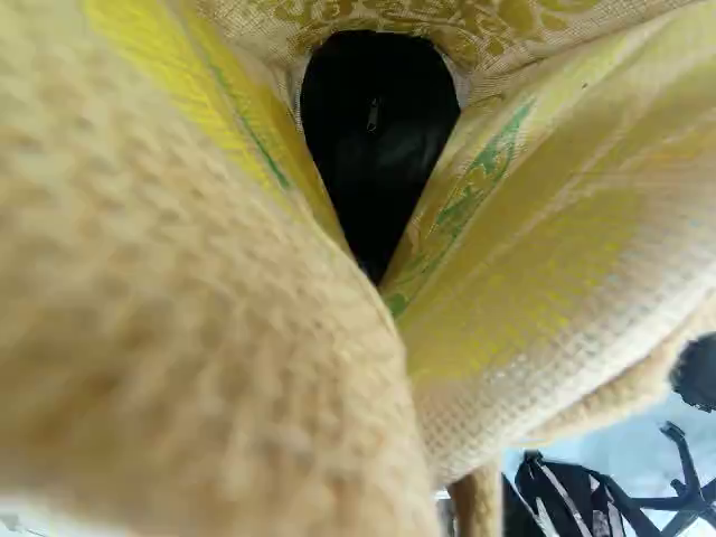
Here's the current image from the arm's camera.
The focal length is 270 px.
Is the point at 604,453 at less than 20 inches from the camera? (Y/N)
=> N
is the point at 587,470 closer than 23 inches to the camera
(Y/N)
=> N
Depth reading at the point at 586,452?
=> approx. 46.4 inches
